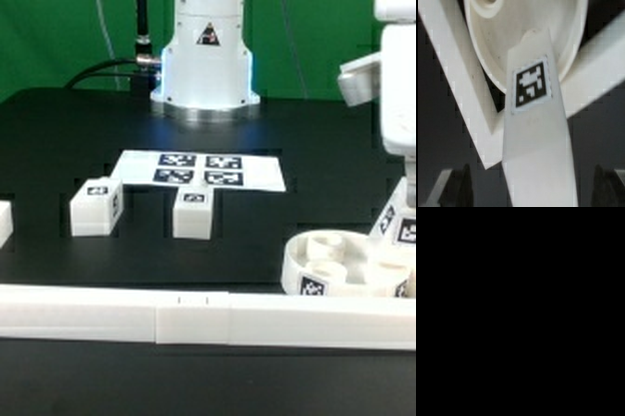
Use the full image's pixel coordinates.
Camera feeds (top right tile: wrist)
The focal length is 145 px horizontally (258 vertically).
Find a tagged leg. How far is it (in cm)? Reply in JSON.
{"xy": [532, 102], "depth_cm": 9.0}
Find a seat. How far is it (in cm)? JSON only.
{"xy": [501, 28], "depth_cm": 14.8}
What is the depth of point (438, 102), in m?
0.180
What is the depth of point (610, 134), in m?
0.177
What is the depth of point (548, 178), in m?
0.079
